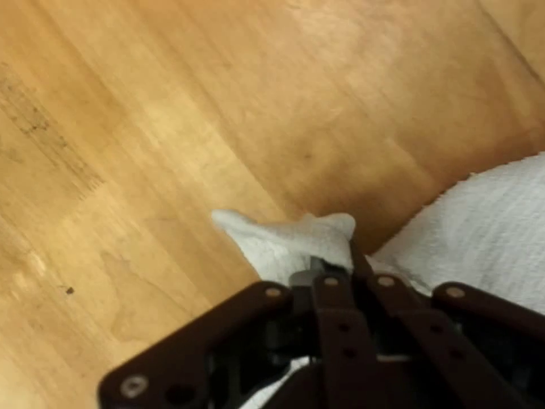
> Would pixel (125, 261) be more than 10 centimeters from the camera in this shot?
Yes
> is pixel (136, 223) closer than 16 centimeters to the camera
No
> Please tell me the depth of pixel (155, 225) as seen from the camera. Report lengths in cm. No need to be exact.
27 centimeters
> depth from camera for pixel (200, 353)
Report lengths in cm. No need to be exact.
9 centimeters
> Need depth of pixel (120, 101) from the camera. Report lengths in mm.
256 millimeters
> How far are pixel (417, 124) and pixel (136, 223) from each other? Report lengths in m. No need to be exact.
0.18 meters
